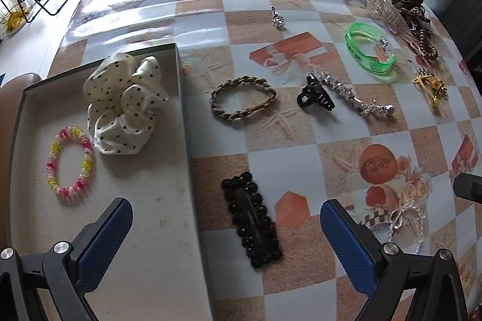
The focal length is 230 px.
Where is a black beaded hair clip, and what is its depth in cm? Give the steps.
Location: (255, 229)
Opposite edges: (235, 226), (267, 213)
Apparent span = sqrt((267 - 235)^2 + (226 - 213)^2) = 35 px
True span ≈ 2.7 cm
Distance from the camera = focal length * true span / apparent span = 230 * 2.7 / 35 = 17.7 cm
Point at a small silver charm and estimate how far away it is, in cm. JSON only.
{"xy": [278, 21], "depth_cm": 25.6}
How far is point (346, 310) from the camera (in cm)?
14.0
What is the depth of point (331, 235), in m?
0.09
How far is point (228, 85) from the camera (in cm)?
22.2
